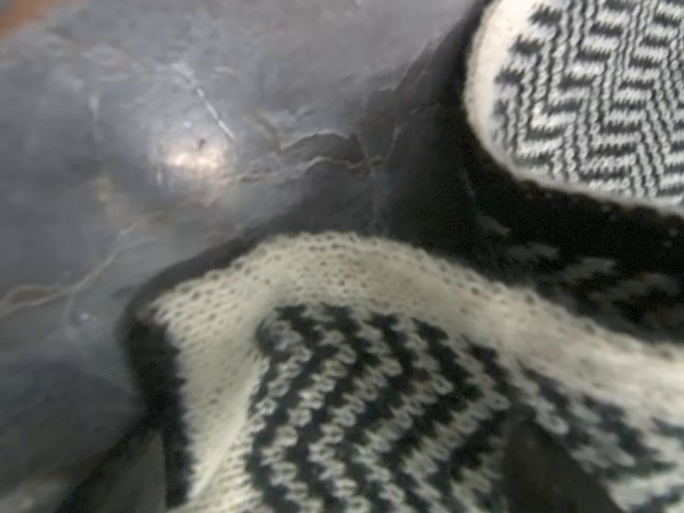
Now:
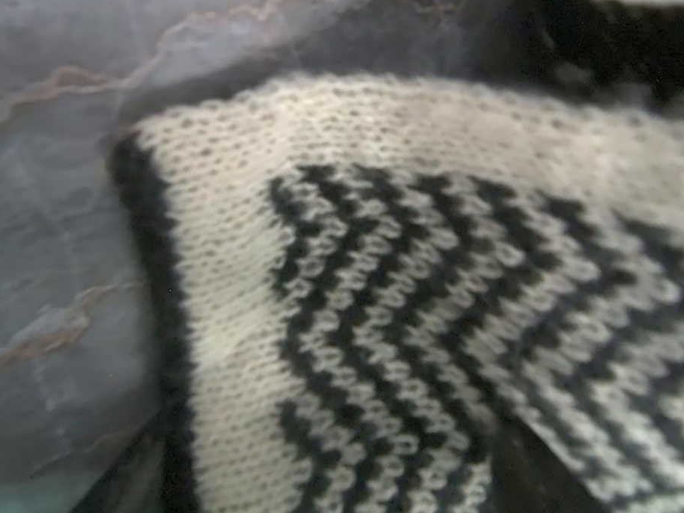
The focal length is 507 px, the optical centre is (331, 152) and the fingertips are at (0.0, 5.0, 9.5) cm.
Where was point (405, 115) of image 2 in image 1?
[363, 265]
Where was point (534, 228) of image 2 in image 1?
[461, 365]
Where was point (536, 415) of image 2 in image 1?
out of view
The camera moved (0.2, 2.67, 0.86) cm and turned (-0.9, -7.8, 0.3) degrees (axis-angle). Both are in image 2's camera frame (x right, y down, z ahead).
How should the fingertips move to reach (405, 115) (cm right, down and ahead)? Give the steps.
Same point in image 1: (363, 265)
Lens distortion: small
With the camera's turn undone = (363, 265) rotated by (0.9, 7.8, -0.3) degrees = (434, 258)
Parallax in y = 258 - 115 = 143 px
Pixels from centre = 258 - 152 = 106 px
Depth = (focal length * move down - pixels from centre * move ahead) / parallax = (507 * 2.67 - 106 * 0.86) / 143 = (1353.69 - 91.16) / 143 = 1262.53 / 143 = 8.8 cm
Right of the camera = (x - centre x) * depth / focal length = (405 - 331) * 8.8 / 507 = 1.3 cm
Down from the camera = (y - centre y) * depth / focal length = (115 - 152) * 8.8 / 507 = -0.6 cm
Offset = (right, down, depth) - fingertips = (1.3, -0.6, 8.8) - (0.0, 5.0, 9.5) = (1.3, -5.6, -0.7) cm
If I closed now, would that point be between the fingertips? no
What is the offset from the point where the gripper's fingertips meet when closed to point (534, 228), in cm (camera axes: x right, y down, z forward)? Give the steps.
Same point in image 1: (461, 365)
Lens distortion: small
With the camera's turn undone = (461, 365) rotated by (0.9, 7.8, -0.3) degrees = (538, 364)
Parallax in y = 364 - 228 = 136 px
Pixels from centre = 364 - 152 = 212 px
Depth = (focal length * move down - pixels from centre * move ahead) / parallax = (507 * 2.67 - 212 * 0.86) / 136 = (1353.69 - 182.32) / 136 = 1171.37 / 136 = 8.6 cm
Right of the camera = (x - centre x) * depth / focal length = (534 - 331) * 8.6 / 507 = 3.4 cm
Down from the camera = (y - centre y) * depth / focal length = (228 - 152) * 8.6 / 507 = 1.3 cm
Offset = (right, down, depth) - fingertips = (3.4, 1.3, 8.6) - (0.0, 5.0, 9.5) = (3.4, -3.7, -0.9) cm
If I closed now, would that point be between the fingertips? no
